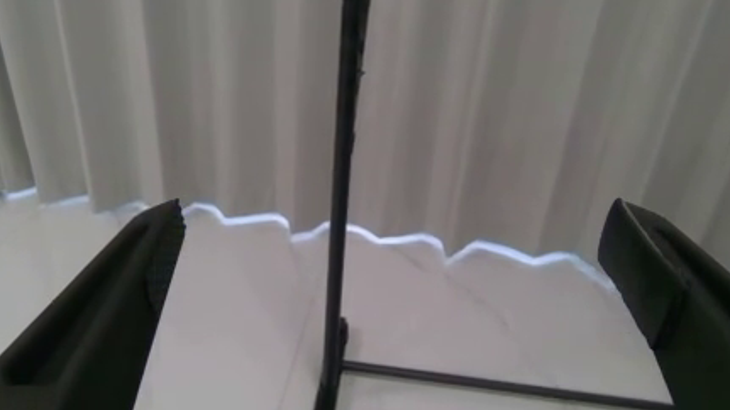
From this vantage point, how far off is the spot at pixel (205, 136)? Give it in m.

1.46 meters

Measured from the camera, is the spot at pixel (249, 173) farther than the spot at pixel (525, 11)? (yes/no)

yes

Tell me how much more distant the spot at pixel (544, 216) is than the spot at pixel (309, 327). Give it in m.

0.26 meters

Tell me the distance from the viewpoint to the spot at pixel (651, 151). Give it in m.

1.33 meters

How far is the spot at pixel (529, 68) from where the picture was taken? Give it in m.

1.30 meters

